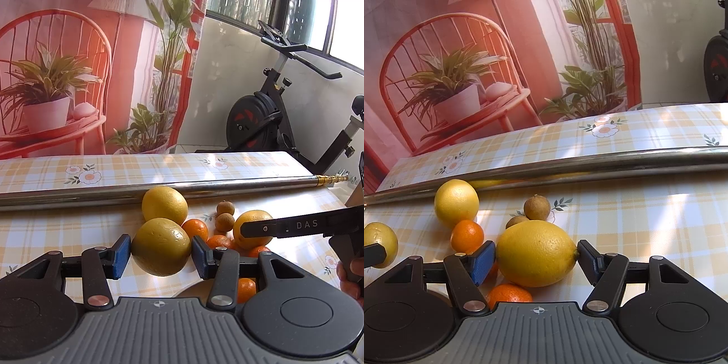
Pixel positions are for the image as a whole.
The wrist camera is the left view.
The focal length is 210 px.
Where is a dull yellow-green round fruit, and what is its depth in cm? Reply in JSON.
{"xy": [162, 246], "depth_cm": 13.4}
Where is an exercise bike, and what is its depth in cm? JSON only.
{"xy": [262, 118], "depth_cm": 109.4}
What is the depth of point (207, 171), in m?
0.42
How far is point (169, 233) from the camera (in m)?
0.14
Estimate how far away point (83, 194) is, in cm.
27.0
